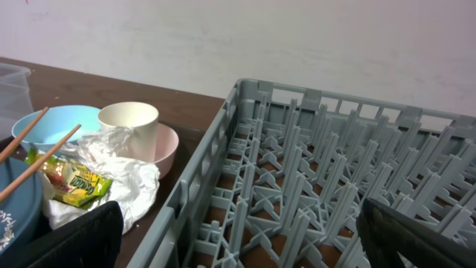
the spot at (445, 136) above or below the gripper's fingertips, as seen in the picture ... above
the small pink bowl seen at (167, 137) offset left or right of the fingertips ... left by 109 millimeters
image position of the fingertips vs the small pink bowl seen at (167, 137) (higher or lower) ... lower
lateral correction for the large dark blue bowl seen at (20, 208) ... left
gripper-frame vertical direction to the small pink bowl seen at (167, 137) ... down
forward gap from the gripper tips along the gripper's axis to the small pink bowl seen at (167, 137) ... 269 millimeters
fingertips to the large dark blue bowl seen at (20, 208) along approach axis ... 111 millimeters
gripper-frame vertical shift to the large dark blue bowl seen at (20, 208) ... down by 95 millimeters
